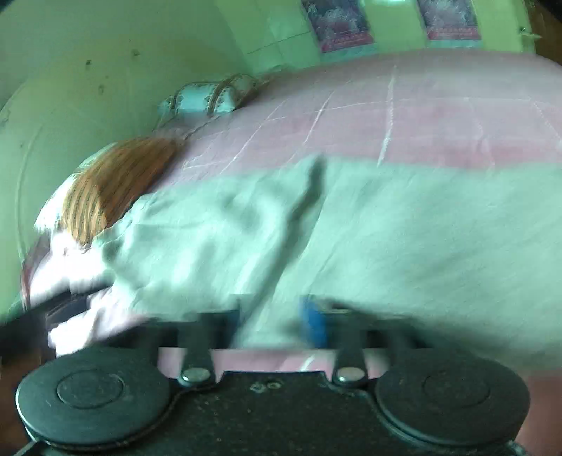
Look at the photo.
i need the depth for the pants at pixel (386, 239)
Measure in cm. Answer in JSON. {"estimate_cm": 20.7}
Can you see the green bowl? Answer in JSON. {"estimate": false}
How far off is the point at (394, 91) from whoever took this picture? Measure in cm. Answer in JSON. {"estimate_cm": 45.7}
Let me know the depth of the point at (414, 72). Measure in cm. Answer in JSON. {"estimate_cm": 53.2}
